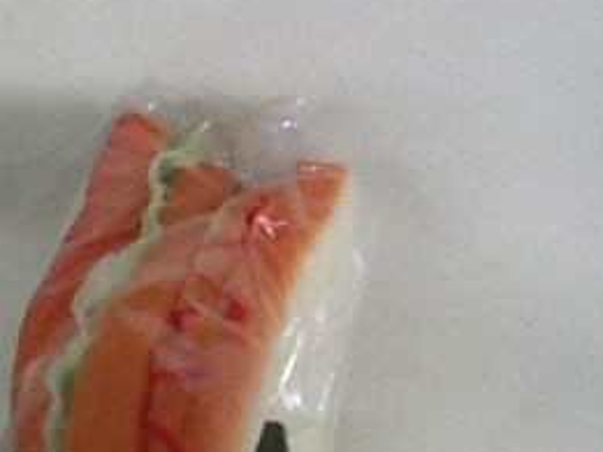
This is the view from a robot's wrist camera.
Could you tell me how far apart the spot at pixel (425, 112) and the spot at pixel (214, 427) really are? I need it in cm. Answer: Approx. 10.1 cm.
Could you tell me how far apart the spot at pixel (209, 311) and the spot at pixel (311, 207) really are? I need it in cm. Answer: Approx. 4.4 cm.
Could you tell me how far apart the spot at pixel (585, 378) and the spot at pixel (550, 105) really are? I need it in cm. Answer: Approx. 6.8 cm.
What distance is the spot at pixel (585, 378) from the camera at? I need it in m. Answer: Approx. 0.226 m.
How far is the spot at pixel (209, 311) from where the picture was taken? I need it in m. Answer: Approx. 0.151 m.
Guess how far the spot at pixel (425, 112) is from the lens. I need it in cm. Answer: Approx. 20.8 cm.
